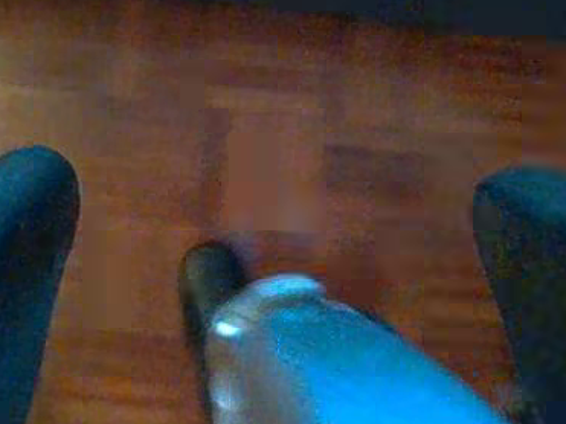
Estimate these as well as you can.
<question>what is distance of the reddish-brown parquet floor at (199, 113) to the camera
(in meters) Just the number.</question>
<answer>0.648</answer>
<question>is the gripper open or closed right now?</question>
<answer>it's open</answer>
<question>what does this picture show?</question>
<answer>a blurry shot of a shiny blue-looking object and a dark rounded shape between two gripper fingers, over a wooden floor.</answer>
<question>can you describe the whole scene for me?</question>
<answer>it's a blurry, dim view looking down at a reddish-brown wooden floor, with a dark rounded gripper finger on each side. between them, near the bottom, there's a shiny bluish object with a dark, rounded long shape next to it. the top edge of the view is dark.</answer>
<question>Please tell me the depth of the point at (112, 363) as seen from the camera. (in meters) Just the number.</question>
<answer>0.647</answer>
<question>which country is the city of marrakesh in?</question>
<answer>morocco</answer>
<question>How much distance separates the camera from the point at (138, 287)? (in meters) Just the number.</question>
<answer>0.649</answer>
